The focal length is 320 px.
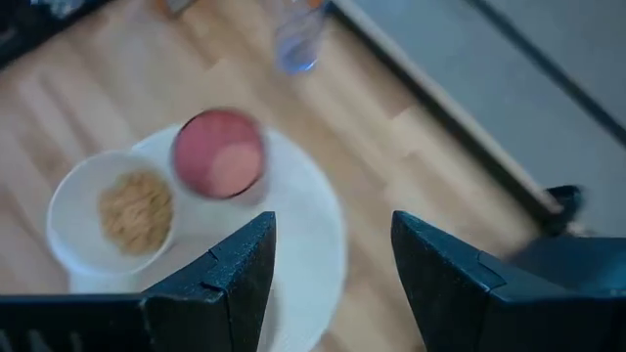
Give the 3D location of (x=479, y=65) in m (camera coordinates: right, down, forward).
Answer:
(0.787, -0.513, 1.461)

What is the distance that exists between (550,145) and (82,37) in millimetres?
1669

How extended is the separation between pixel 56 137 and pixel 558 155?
171.3cm

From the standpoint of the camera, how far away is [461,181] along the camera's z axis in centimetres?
46.1

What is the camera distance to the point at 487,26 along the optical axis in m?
1.507

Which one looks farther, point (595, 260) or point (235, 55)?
point (235, 55)

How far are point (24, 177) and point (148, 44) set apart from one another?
0.870 ft

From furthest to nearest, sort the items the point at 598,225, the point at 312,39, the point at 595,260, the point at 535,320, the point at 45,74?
the point at 598,225, the point at 45,74, the point at 312,39, the point at 595,260, the point at 535,320

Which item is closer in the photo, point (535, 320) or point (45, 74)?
point (535, 320)

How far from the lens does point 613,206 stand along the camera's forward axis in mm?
1324

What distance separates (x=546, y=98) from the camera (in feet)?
4.679

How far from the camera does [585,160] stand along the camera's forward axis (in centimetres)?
136.5

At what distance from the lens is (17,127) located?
0.468m

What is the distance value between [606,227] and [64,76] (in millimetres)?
1850

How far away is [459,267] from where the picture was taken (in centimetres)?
6.7

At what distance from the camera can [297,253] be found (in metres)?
0.432

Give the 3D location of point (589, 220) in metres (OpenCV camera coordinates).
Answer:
(1.167, 0.188, 1.312)

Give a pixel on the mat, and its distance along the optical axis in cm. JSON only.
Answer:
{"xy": [304, 235], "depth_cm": 43.8}
